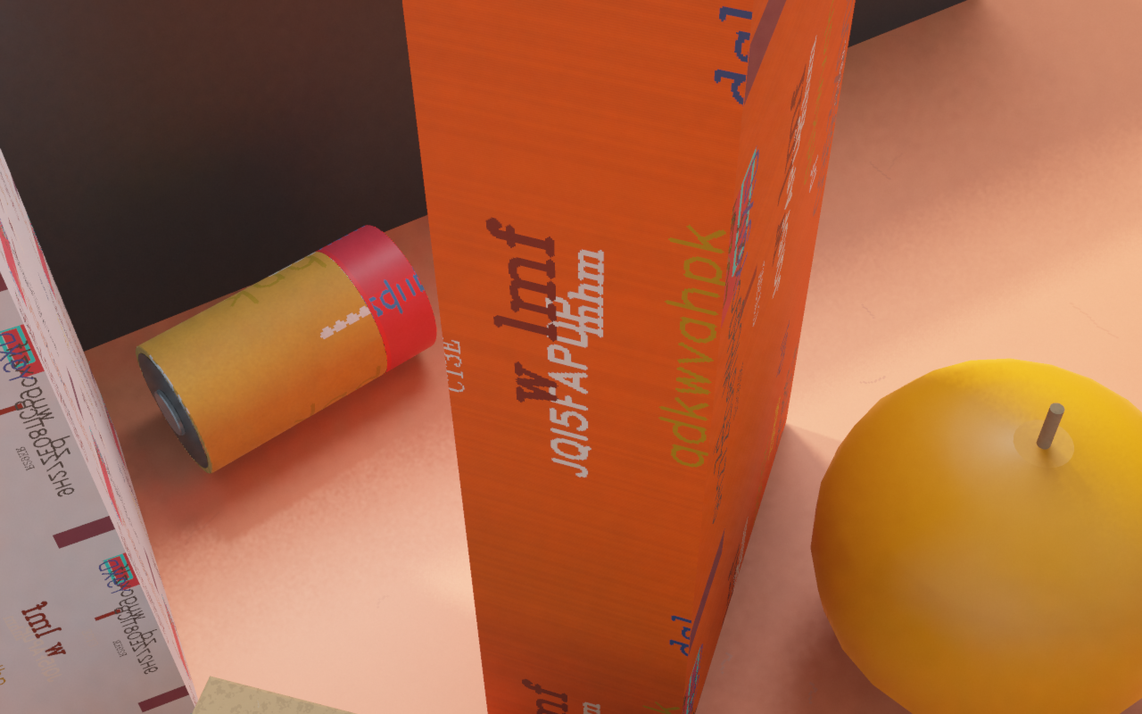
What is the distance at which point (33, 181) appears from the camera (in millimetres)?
329

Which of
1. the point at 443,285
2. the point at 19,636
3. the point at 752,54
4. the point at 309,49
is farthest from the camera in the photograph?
the point at 309,49

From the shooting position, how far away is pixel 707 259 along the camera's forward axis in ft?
0.61

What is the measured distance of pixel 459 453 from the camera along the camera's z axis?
236 millimetres

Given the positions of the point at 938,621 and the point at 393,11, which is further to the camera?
the point at 393,11

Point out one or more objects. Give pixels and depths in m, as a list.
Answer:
- battery [287, 346]: 0.333 m

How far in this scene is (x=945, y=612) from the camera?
0.26 m

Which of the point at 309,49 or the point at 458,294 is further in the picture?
the point at 309,49

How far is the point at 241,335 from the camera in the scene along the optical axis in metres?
0.33

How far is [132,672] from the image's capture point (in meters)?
0.27

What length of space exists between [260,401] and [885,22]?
8.82 inches

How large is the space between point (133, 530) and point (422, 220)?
0.14m

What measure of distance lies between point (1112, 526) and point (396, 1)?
19.4 cm

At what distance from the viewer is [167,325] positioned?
376 mm

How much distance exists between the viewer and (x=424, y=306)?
348mm

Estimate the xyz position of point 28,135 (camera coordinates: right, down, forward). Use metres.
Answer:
(-0.115, -0.047, 0.320)

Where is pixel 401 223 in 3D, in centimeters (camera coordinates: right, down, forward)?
(-4.5, -3.5, 39.7)

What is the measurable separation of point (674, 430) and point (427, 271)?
0.18 meters
